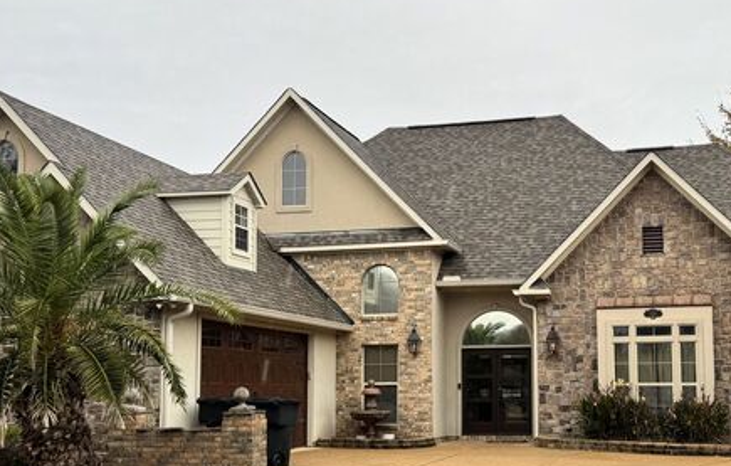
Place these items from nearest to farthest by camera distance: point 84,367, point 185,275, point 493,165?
point 84,367, point 185,275, point 493,165

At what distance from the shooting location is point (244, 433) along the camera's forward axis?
1551 centimetres

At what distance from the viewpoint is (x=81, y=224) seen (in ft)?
60.5

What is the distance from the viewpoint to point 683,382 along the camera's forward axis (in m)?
21.0

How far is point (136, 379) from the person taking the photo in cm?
1468

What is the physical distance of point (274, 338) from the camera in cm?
2133

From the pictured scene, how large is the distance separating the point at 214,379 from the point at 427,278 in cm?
608

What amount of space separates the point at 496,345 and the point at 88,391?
12.1m

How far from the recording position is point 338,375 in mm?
23855

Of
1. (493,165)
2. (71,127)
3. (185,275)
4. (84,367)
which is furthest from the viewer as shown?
(493,165)

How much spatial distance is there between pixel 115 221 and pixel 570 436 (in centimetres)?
1015

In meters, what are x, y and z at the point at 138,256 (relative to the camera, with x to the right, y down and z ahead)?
(-3.19, 0.33, 15.23)

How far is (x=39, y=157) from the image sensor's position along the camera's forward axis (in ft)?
65.7

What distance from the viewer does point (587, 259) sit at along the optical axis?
22151 millimetres

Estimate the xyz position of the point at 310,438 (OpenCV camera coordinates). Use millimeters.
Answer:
(-1147, 4274, 22505)

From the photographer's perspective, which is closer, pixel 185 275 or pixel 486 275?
pixel 185 275

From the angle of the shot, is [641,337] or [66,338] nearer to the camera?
[66,338]

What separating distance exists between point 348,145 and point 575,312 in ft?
21.4

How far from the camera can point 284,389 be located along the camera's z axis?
845 inches

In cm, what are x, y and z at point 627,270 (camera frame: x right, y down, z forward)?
(543, 77, 2182)

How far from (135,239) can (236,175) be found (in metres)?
5.26

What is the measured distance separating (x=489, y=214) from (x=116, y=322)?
42.9 ft

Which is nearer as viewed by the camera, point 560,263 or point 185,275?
point 185,275
